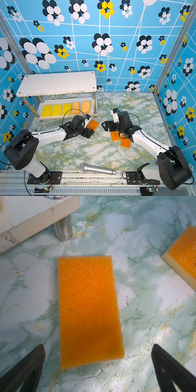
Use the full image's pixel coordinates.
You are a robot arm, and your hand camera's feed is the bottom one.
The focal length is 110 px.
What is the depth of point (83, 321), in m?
0.125
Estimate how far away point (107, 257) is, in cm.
14.5
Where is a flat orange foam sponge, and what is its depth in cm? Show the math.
Position in the image: (89, 311)
Opposite edges: (59, 313), (119, 311)
Size in pixels = √((119 - 59)² + (313 - 311)²) = 60 px
Physical size ≈ 7.0 cm
Distance = focal length × physical size / size in pixels = 110 × 7.0 / 60 = 12.8 cm
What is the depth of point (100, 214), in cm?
18.3
